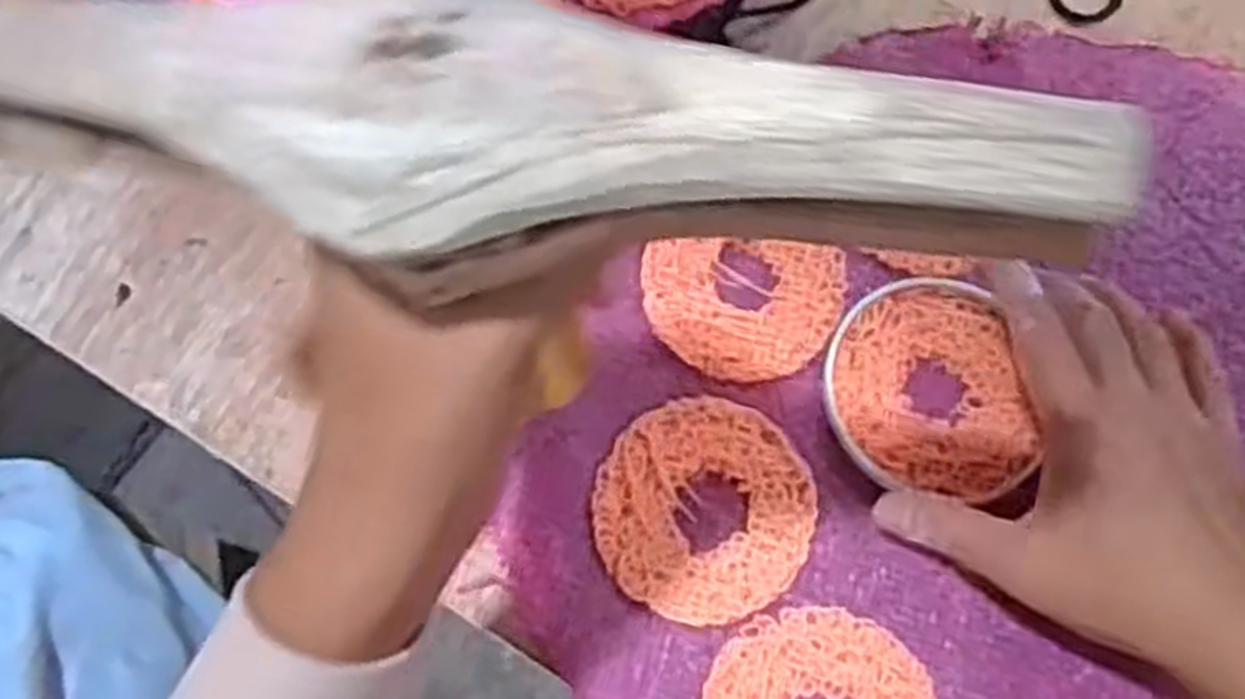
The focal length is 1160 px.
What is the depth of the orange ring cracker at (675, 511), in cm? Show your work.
Endpoints: (701, 396), (701, 630)
Real size ≈ 8.6 cm
Size in pixels = 630 − 396 = 234 px
Depth = focal length × real size / size in pixels = 1160 × 8.6 / 234 = 42.6 cm
